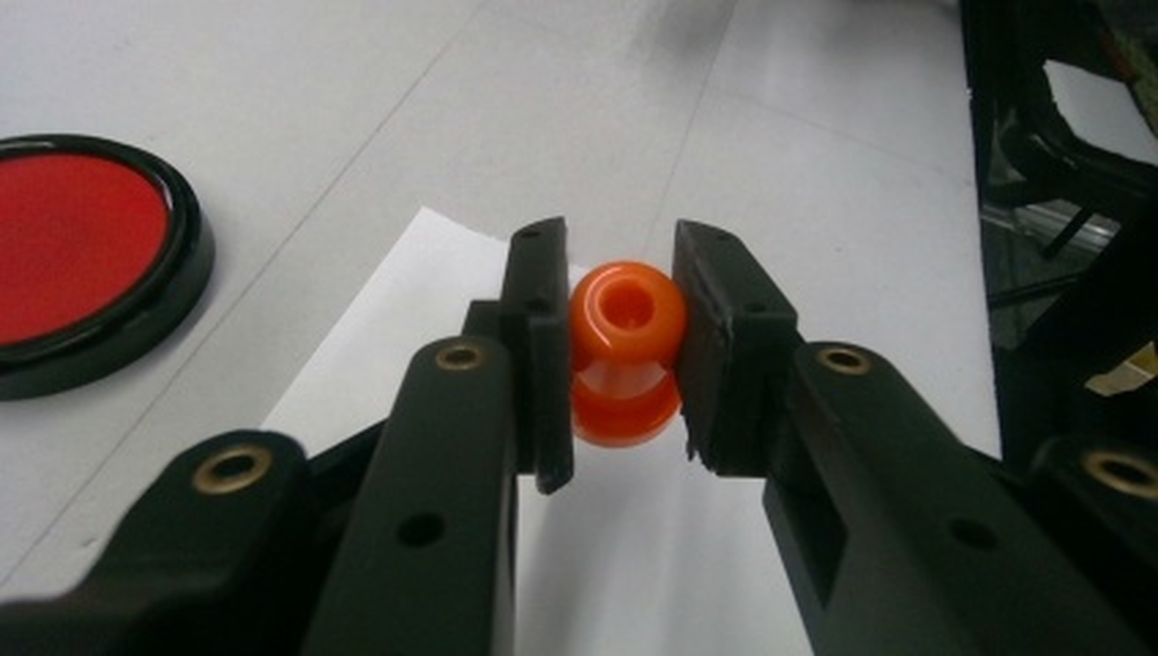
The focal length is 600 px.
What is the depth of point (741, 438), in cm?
8.3
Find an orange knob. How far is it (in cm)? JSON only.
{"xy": [629, 315], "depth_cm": 10.0}
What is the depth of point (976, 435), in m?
0.162
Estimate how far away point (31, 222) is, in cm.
13.6
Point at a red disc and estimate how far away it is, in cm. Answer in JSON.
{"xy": [83, 206], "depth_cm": 14.0}
